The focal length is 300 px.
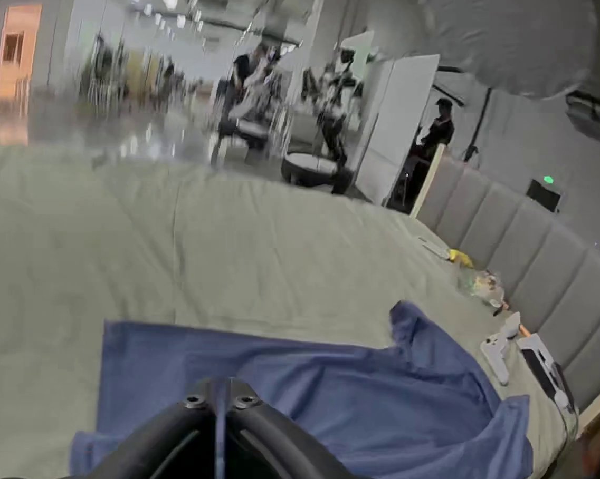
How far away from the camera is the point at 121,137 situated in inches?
119.88

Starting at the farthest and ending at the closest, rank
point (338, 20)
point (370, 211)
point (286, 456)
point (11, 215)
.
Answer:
point (338, 20)
point (370, 211)
point (11, 215)
point (286, 456)

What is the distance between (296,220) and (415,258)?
399mm

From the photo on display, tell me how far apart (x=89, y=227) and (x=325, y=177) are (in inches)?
101.43

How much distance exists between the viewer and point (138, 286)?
0.381 m

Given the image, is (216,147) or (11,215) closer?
(11,215)

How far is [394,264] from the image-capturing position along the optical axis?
0.822 m

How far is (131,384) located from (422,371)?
1.434 ft

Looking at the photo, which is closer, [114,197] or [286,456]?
[286,456]

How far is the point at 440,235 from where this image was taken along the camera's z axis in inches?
49.53

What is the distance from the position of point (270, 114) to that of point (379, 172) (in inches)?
75.57

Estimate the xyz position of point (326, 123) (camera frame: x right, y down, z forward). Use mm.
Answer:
(301, -1125, 2824)

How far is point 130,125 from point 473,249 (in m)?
4.425

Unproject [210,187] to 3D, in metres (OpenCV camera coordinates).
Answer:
(-0.258, -0.157, 0.849)

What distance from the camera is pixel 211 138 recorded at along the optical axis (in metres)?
4.089

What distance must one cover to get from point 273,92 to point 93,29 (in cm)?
469.1

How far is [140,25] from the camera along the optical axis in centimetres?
490.1

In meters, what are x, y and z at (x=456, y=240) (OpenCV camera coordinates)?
(0.658, -0.002, 1.171)

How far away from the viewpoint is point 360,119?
3.938 m

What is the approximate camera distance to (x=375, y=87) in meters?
3.682

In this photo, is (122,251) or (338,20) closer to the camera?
(122,251)

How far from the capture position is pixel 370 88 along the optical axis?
3807 millimetres

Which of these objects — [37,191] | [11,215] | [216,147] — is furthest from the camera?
[216,147]
